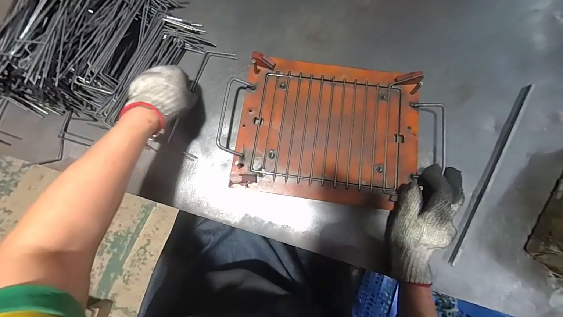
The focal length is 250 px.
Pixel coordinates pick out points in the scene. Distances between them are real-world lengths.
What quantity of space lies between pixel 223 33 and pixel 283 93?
18.3cm

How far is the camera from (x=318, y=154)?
0.421m

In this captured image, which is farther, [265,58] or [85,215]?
[265,58]

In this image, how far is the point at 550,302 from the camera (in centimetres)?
37.3

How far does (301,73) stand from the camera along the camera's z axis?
1.490 ft

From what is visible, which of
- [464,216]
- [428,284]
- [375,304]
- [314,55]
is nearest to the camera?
[428,284]

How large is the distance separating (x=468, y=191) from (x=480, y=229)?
0.062m

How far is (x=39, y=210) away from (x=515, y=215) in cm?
64.9

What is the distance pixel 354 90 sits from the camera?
17.62 inches

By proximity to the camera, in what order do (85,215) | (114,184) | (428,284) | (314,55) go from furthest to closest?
(314,55) → (428,284) → (114,184) → (85,215)

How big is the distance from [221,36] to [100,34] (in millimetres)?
211

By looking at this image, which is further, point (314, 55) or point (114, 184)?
point (314, 55)

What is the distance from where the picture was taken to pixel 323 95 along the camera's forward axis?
1.459 feet

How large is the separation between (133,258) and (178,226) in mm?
740

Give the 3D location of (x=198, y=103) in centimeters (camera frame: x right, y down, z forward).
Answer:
(-15.1, -9.9, 44.7)

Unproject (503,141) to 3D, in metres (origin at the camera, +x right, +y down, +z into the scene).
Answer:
(0.390, -0.030, 0.435)

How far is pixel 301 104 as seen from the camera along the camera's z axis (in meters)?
0.441

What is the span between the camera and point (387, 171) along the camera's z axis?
16.29 inches

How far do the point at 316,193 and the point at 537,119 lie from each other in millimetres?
438

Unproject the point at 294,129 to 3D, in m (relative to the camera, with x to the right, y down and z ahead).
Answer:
(0.022, -0.051, 0.431)

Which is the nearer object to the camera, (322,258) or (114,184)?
(114,184)

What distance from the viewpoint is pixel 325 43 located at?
0.490 meters

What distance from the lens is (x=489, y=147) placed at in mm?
438
